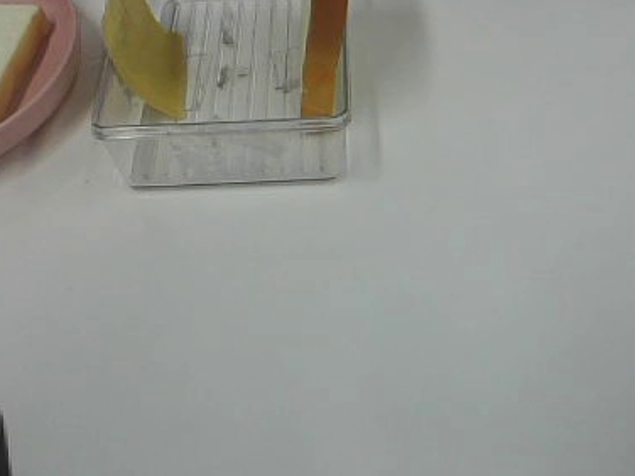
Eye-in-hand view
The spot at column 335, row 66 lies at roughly 43.5 cm from the camera.
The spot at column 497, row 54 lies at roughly 51.6 cm from the camera.
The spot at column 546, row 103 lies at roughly 48.6 cm from the camera.
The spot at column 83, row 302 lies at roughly 41.9 cm from the camera.
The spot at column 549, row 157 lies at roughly 45.9 cm from the camera.
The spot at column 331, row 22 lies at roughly 42.1 cm from the camera.
